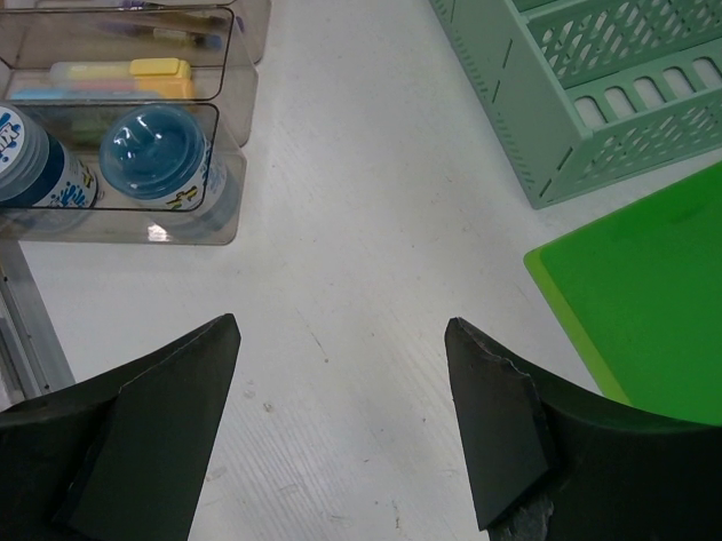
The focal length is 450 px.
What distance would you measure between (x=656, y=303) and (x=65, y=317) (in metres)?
0.407

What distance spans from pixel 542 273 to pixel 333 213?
5.96 inches

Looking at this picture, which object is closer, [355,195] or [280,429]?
[280,429]

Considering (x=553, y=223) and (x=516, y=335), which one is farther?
(x=553, y=223)

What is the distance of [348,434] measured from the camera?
0.918 ft

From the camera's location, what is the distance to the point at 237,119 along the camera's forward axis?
327 millimetres

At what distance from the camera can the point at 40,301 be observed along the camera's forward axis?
1.065ft

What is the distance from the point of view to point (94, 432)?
0.070 m

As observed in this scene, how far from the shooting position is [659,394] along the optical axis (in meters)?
0.272

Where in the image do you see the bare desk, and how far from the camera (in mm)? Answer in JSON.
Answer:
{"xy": [371, 227], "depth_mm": 322}

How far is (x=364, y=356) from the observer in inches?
11.58

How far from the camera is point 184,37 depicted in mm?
345

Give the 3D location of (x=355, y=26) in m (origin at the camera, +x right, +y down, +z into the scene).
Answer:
(-0.005, -0.205, 0.378)

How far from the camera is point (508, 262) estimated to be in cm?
30.6

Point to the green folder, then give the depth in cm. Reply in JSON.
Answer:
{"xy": [645, 295], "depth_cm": 29.2}

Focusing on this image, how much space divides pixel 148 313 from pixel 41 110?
0.161 meters

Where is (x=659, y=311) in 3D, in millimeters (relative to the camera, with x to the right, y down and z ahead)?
(194, 27, 288)

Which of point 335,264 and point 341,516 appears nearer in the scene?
point 341,516

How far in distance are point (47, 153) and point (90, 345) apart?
0.133 meters
